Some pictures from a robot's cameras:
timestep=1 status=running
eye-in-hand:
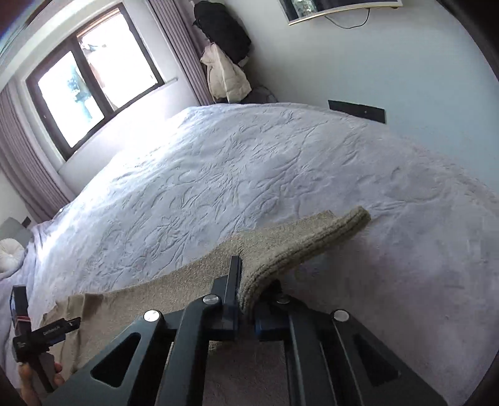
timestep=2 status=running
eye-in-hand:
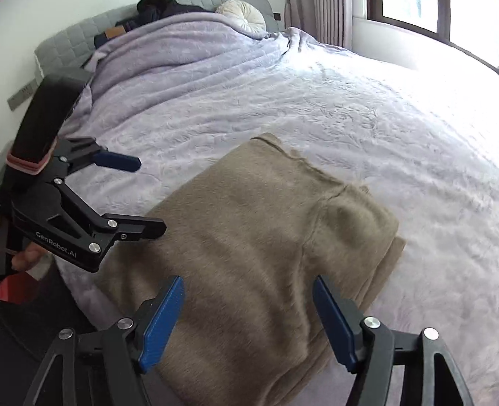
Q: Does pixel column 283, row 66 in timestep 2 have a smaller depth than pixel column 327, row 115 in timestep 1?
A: No.
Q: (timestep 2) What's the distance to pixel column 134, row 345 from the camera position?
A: 5.9 cm.
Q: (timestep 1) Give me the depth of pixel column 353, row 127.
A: 21.2 cm.
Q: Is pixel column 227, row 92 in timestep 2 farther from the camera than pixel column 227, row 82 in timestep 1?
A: No.
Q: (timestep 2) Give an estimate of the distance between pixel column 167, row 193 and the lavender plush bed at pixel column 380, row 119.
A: 45.4 cm.
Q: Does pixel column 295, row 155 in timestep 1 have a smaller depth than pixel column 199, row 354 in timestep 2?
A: No.
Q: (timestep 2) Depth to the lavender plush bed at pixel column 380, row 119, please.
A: 40.8 cm.
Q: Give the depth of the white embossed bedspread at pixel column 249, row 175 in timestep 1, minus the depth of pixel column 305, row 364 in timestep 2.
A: 11.2 cm.
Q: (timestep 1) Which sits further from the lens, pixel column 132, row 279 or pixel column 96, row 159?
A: Pixel column 96, row 159.
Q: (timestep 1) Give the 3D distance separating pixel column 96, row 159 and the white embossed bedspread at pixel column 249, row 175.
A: 185.5 cm.
